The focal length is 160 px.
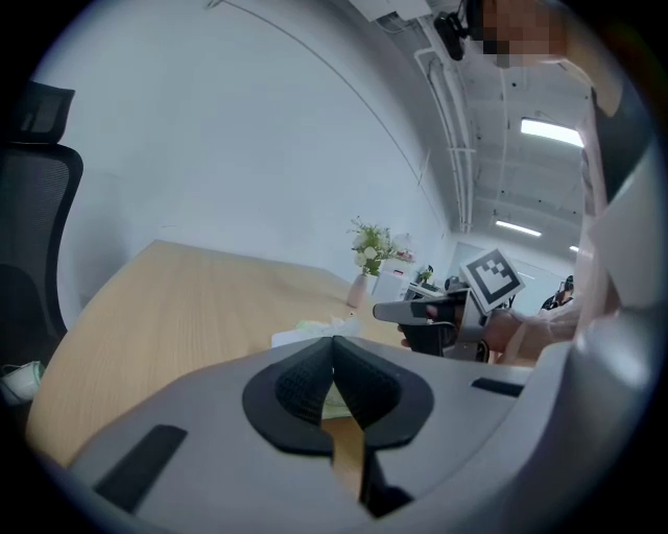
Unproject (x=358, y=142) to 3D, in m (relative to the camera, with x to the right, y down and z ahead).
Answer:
(0.191, -0.895, 0.989)

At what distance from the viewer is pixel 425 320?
0.572 ft

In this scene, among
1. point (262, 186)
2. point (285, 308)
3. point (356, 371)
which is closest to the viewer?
point (356, 371)

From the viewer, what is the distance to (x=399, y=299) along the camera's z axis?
1608 mm

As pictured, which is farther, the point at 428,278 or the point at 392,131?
the point at 428,278

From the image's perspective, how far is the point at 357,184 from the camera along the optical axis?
3.622 ft

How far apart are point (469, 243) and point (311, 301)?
16.791 ft

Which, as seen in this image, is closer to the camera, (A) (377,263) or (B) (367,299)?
(A) (377,263)

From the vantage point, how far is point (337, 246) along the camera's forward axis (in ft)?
3.804

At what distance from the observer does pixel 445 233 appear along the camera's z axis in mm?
3303

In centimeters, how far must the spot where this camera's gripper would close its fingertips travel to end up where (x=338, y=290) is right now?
62.2

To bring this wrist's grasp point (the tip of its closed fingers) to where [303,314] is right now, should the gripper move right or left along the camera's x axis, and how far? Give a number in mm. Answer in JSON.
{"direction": "left", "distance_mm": 86}

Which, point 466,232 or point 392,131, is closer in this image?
point 392,131

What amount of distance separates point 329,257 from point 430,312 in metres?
0.978

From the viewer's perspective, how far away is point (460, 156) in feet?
5.242

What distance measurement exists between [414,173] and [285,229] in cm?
174.5

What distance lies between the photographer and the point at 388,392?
5.8 cm

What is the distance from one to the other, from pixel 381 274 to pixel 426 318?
5.141 feet

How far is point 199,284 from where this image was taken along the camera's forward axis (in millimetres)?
332

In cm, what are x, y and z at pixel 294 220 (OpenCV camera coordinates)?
(-21.7, -24.4, 87.3)

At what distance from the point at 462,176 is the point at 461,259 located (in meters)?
2.732

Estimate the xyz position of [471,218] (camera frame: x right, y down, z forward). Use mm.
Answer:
(3307, -1067, 2968)

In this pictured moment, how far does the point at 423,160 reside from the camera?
1.713 meters

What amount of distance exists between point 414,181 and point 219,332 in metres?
2.207

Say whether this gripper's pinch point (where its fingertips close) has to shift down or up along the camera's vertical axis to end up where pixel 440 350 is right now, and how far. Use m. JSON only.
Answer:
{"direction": "down", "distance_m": 0.065}

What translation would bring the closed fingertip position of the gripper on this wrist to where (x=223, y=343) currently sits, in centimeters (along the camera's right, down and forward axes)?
(-18.0, 7.5, 9.4)

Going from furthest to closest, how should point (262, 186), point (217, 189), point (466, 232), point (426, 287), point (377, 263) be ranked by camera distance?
point (466, 232) > point (426, 287) > point (262, 186) > point (217, 189) > point (377, 263)
